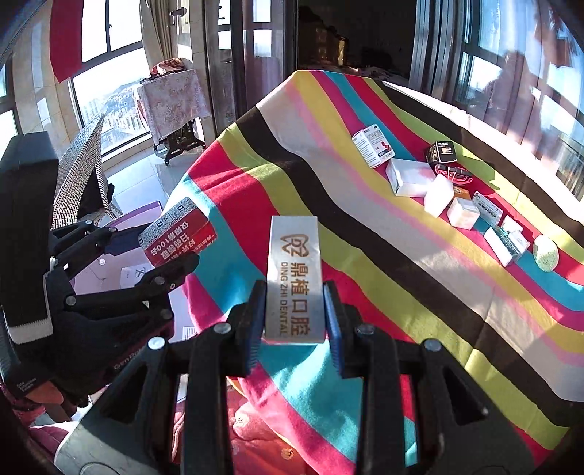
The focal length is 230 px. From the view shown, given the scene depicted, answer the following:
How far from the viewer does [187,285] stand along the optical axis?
214mm

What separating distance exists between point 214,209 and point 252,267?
80 mm

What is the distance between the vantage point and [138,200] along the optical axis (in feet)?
4.39

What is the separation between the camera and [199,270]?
0.725 feet

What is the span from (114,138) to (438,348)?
2.91 metres

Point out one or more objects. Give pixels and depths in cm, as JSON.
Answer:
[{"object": "striped cloth", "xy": [402, 256], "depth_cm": 26.6}, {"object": "silver dental box", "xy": [295, 270], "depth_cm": 12.1}]

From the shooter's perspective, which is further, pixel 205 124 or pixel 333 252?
pixel 205 124

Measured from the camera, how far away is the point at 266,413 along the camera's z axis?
144 millimetres

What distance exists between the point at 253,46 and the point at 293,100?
1.17m

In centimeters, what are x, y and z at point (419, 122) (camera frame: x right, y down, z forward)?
(29.0, -24.7, 42.7)

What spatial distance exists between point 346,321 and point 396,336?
0.499 feet

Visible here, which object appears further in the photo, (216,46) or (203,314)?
(216,46)

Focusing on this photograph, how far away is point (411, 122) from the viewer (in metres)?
0.44

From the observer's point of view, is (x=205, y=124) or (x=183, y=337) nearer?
(x=183, y=337)

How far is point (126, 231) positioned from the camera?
0.14 metres

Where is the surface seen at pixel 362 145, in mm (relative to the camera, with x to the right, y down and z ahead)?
(118, -145, 368)

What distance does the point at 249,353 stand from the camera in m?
0.07

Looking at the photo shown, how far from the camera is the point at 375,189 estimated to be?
1.198ft
